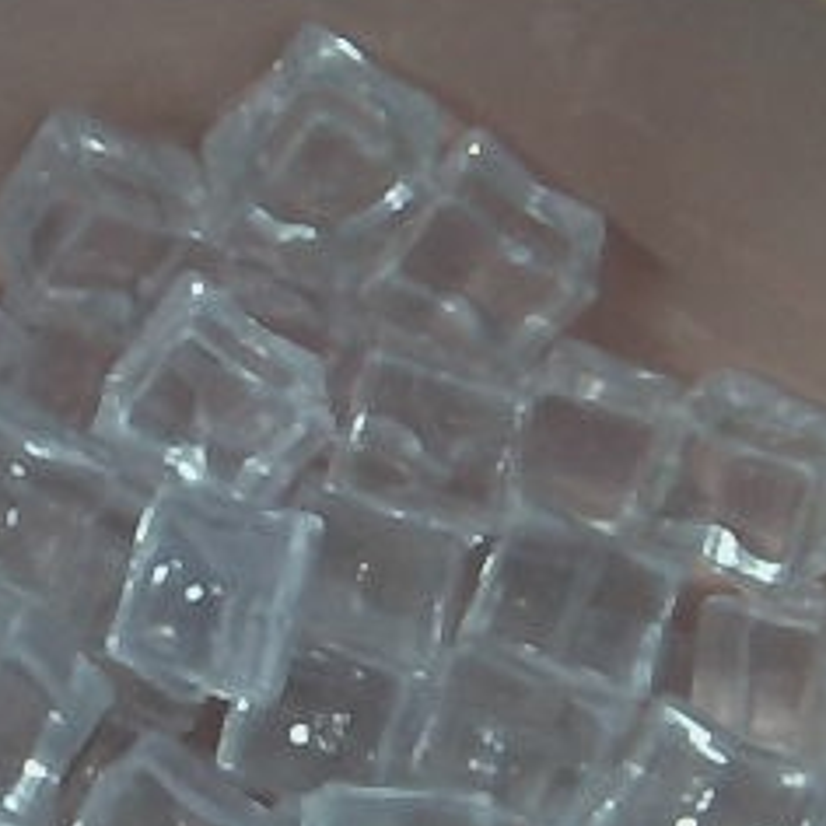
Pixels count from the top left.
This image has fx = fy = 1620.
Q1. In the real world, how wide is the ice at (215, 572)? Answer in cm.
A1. 2.2 cm

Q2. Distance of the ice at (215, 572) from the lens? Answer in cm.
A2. 20.5 cm

